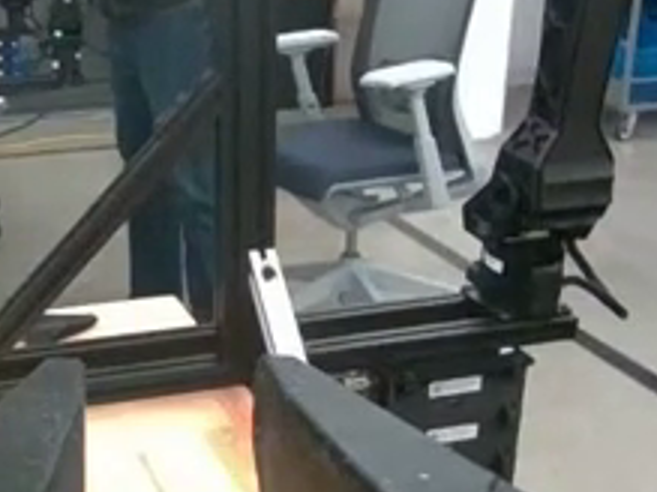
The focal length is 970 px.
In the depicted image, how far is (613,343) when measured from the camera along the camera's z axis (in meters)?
2.986

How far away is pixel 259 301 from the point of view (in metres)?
0.707

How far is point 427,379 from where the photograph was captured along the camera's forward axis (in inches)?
32.28

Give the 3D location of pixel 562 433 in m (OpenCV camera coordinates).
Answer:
(0.529, 0.442, 2.490)

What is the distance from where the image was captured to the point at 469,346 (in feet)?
2.710

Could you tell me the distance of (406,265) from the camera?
10.434 feet

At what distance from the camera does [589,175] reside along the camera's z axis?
801 millimetres

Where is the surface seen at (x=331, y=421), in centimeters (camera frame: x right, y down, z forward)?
(0.0, 1.6, 8.9)

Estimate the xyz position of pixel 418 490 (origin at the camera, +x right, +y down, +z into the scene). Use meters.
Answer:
(0.006, 0.018, 0.077)

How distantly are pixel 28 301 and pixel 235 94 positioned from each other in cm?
20.7

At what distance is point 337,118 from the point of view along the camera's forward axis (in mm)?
3093

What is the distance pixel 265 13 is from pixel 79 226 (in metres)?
0.195

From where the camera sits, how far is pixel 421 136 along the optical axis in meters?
2.627

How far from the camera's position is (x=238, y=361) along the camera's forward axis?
73.9cm
